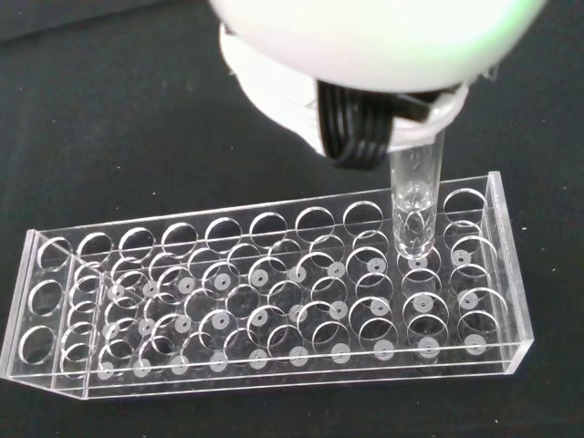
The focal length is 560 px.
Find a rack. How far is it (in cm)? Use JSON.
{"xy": [273, 301], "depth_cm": 33.1}
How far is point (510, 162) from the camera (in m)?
0.34
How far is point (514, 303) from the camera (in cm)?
23.8
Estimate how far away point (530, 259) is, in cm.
31.1
